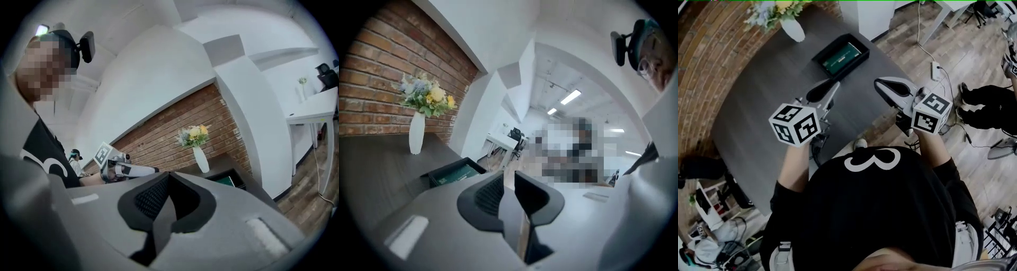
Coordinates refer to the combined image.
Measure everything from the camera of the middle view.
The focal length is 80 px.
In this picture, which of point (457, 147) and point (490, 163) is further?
point (490, 163)

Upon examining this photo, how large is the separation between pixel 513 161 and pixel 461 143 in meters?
2.135

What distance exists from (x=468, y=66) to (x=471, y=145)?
0.764 metres

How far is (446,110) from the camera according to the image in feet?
1.818

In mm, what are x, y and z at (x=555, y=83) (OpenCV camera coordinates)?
(1596, -1755, 2233)

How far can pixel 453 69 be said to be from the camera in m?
0.411

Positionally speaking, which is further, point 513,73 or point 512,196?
point 513,73

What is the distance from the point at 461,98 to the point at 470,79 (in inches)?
7.61

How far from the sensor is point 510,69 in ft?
2.089

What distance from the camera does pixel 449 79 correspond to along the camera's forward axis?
432mm

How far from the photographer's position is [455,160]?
0.402 m

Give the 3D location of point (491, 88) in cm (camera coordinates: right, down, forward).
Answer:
(-17.0, -42.8, 68.5)

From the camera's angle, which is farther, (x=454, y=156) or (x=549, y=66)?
(x=549, y=66)

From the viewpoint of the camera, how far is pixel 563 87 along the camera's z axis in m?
2.227

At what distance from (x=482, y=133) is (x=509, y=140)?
2.786 feet

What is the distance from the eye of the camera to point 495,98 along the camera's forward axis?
82.4 centimetres

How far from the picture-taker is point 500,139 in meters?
1.389
